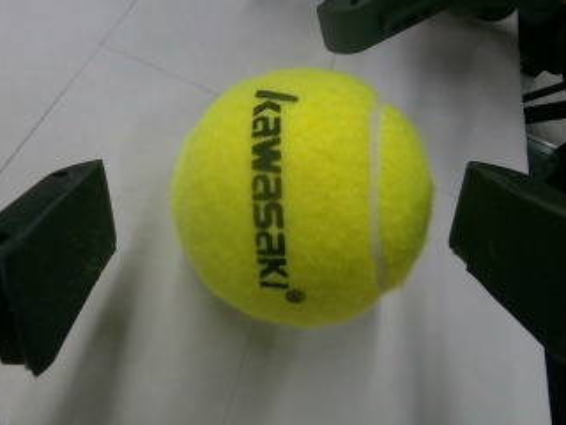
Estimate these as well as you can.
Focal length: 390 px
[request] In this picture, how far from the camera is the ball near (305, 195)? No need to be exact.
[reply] 8 cm
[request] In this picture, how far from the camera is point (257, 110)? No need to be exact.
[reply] 8 cm
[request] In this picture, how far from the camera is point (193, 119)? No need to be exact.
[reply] 15 cm
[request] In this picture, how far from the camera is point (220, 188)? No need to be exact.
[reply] 8 cm
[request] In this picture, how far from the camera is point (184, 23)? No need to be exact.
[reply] 17 cm
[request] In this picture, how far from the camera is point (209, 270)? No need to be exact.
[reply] 9 cm
